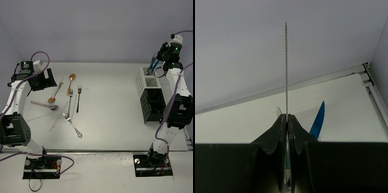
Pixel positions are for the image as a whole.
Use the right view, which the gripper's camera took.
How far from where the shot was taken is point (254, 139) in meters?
0.422

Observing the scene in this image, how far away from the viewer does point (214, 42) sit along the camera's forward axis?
0.960 feet

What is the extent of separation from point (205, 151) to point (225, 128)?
462mm

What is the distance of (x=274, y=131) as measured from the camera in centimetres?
9.8

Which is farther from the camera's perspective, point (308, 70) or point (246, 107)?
point (246, 107)

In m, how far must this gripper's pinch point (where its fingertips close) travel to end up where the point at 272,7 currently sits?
0.198

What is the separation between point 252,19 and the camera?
26.7 cm

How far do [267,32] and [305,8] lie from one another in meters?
0.080

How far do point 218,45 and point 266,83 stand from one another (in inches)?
6.94

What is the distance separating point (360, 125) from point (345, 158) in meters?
0.383

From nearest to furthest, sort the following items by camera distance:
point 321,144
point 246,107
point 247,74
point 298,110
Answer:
point 321,144 < point 247,74 < point 298,110 < point 246,107

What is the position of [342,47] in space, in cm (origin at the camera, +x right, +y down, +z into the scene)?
(12.1, -11.6, 37.8)

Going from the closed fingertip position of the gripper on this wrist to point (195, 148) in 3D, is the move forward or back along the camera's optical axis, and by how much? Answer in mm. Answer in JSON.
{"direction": "back", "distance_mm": 116}

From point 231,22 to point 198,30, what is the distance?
58mm

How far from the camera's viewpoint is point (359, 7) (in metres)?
0.288

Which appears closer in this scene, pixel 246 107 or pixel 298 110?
pixel 298 110

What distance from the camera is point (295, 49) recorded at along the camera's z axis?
35.2 cm

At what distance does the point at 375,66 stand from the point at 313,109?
207mm

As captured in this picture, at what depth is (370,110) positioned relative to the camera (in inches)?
15.25

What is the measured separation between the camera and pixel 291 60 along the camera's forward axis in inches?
15.08

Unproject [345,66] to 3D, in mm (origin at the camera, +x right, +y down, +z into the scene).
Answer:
(151, -86, 450)

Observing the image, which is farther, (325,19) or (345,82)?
(345,82)

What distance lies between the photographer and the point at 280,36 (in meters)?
0.313

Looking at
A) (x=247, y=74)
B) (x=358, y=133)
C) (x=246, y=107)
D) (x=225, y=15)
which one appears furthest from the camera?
(x=246, y=107)

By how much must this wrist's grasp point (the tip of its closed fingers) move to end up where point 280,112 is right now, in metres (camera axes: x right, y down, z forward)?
(-0.025, 0.024, 0.280)

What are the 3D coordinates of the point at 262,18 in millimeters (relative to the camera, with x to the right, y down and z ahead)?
(-50, -134, 269)

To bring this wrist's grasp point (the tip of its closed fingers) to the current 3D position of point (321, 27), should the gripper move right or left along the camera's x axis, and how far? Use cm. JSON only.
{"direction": "right", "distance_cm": 6.3}
